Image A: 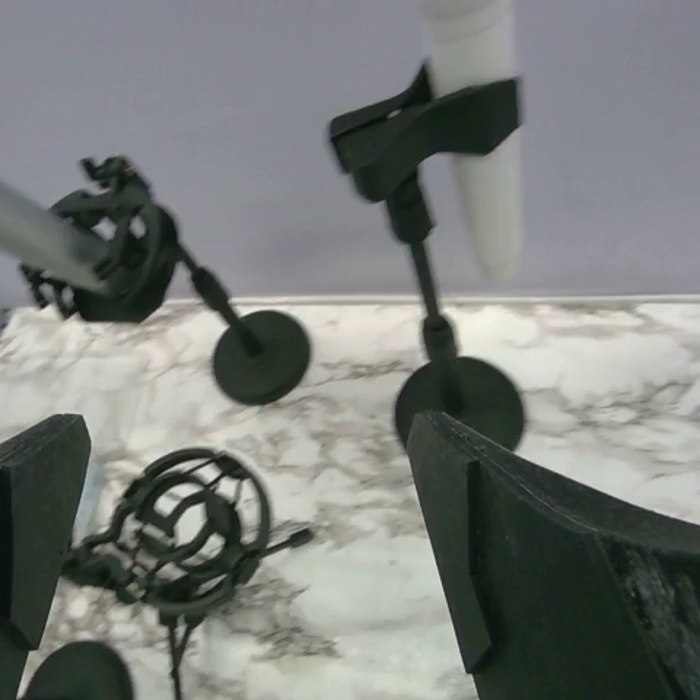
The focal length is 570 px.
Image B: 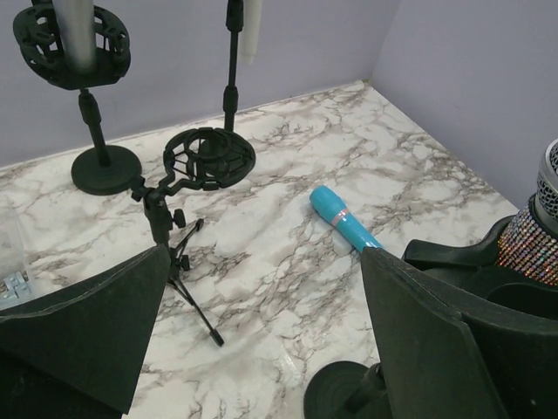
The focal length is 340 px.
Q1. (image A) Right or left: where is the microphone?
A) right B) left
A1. A)

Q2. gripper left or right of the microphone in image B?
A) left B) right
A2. B)

